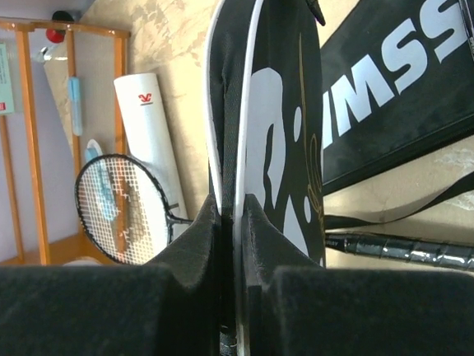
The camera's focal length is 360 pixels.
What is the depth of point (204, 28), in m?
0.486
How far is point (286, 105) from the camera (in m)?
0.183
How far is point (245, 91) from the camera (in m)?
0.124
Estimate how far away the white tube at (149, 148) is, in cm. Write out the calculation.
Real size ~ 6.4 cm
Edge pixels: (130, 153), (171, 143)
Size in the image = sqrt((171 - 130)**2 + (153 - 143)**2) = 42 px
Depth = focal length * real size / size in the image = 360 * 6.4 / 42 = 54.9 cm
